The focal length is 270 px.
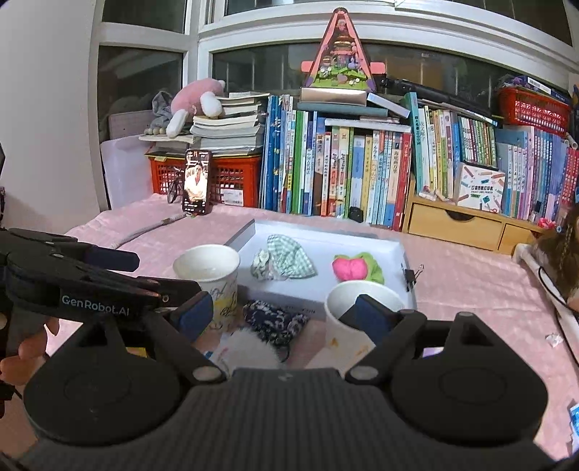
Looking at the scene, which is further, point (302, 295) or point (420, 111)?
point (420, 111)

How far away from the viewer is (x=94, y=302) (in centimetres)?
9.8

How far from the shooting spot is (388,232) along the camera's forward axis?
57.9cm

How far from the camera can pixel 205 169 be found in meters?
0.623

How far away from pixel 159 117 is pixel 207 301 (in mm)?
774

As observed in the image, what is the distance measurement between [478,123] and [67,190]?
998mm

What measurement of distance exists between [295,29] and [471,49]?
20.49 inches

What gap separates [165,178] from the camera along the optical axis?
2.443 ft

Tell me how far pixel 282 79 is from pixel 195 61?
1.075ft

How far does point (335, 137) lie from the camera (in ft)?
1.939

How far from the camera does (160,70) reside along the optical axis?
0.703 meters

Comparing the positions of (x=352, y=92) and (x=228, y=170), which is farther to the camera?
(x=228, y=170)

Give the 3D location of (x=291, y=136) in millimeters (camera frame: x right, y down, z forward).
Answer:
(12, -221, 602)

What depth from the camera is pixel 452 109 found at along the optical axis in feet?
1.616

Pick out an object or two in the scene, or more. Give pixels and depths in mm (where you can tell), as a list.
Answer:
- patterned paper cup (210,275)
- dark blue patterned scrunchie (274,320): 275 mm
- pink-and-green bow (356,267): 313 mm
- white tray (401,253): 433 mm

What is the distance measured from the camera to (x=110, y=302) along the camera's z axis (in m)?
0.103

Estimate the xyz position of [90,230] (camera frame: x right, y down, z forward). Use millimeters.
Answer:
(-479, -3, 532)

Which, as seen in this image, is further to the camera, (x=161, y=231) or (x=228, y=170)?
(x=228, y=170)
